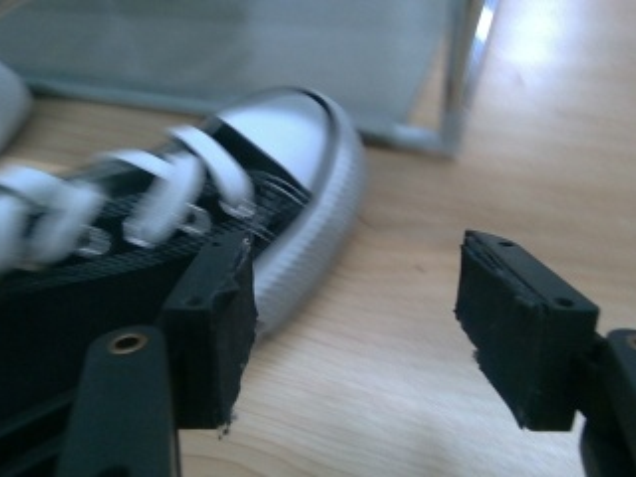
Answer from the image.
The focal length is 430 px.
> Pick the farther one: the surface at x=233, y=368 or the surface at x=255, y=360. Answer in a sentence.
Comparing the surface at x=233, y=368 with the surface at x=255, y=360, the object at greater depth is the surface at x=255, y=360.
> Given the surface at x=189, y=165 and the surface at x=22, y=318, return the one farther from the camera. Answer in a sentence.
From the camera's viewpoint, the farther of the surface at x=189, y=165 and the surface at x=22, y=318 is the surface at x=189, y=165.
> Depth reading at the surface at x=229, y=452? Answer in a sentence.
From the lens, the surface at x=229, y=452 is about 0.145 m away.
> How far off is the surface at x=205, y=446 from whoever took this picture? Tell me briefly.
The surface at x=205, y=446 is at a depth of 0.148 m.
